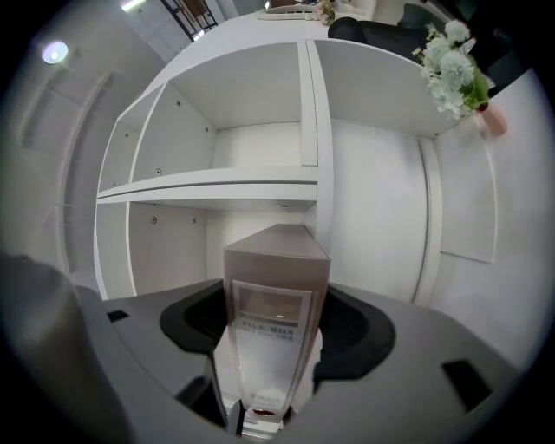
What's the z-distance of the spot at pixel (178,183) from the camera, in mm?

I'd say 142 mm.

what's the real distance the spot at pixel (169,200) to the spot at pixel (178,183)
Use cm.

I'd say 4.0 cm.

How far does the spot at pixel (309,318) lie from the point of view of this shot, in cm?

Roughly 6.2 cm from the viewpoint.

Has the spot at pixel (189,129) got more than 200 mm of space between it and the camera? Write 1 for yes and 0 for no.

1

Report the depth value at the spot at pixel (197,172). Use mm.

It's 138 mm away.

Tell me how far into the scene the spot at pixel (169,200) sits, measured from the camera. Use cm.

I'd estimate 16.0 cm.

